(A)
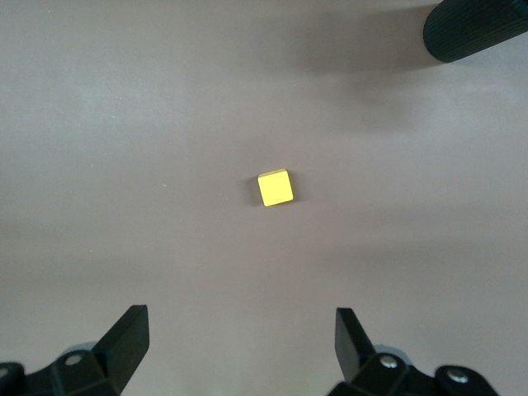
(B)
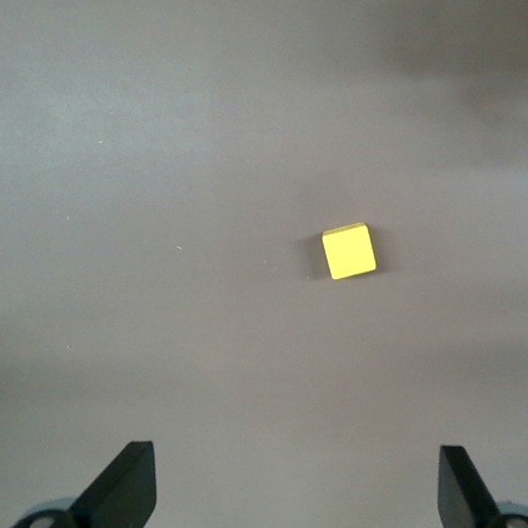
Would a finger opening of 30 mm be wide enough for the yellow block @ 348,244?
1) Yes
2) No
2)
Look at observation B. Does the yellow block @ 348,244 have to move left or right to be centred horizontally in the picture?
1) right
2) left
2)
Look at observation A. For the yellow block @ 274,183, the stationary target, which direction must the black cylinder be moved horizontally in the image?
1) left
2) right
1)
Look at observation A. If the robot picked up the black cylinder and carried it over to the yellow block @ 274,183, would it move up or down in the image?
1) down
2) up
1)
